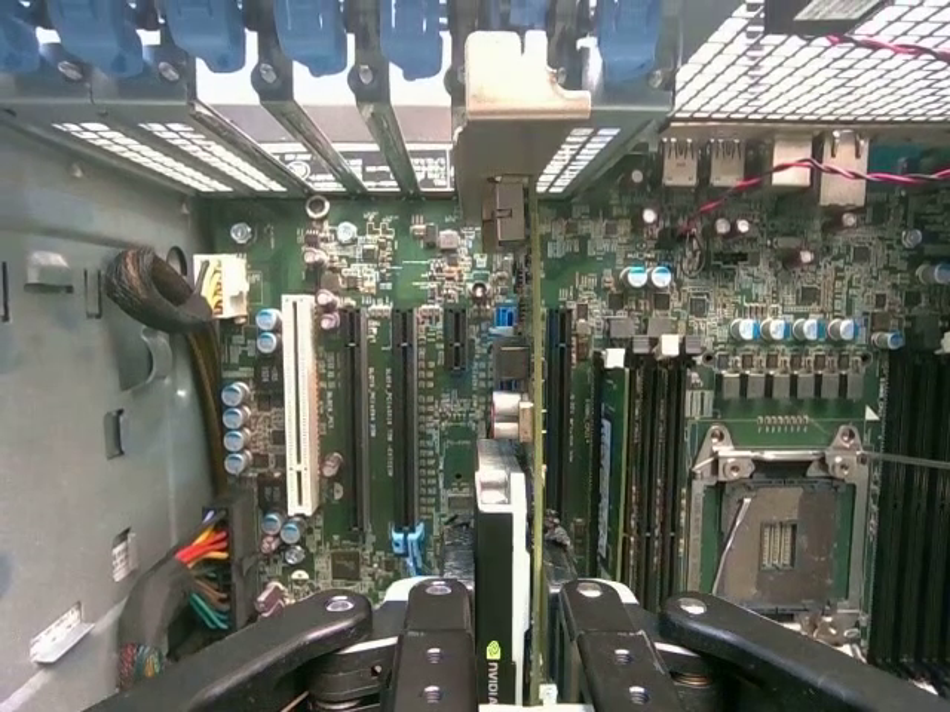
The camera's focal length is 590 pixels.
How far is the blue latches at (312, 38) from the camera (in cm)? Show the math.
Real size: about 1.2 cm
Edges: (279, 38), (346, 38)
Size in pixels = 346 - 279 = 67 px
Distance from the camera = focal length * real size / size in pixels = 590 * 1.2 / 67 = 10.6 cm
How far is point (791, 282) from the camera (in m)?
0.237
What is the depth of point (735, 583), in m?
0.246
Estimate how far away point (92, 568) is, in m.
0.166
